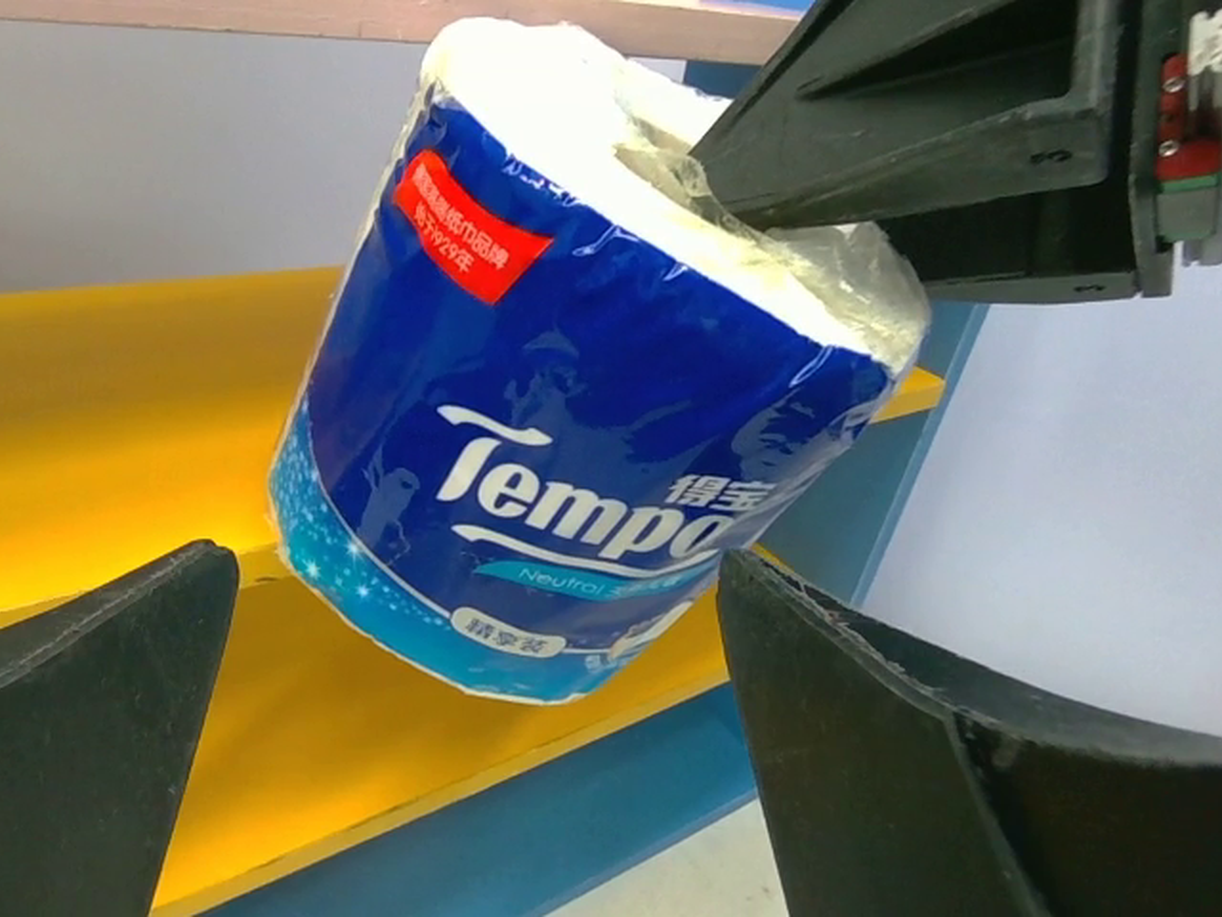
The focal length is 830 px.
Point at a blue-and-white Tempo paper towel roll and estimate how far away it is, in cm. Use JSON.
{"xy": [608, 363], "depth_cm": 12.9}
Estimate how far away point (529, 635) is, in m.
0.173
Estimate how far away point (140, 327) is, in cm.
31.3
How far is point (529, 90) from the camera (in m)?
0.139
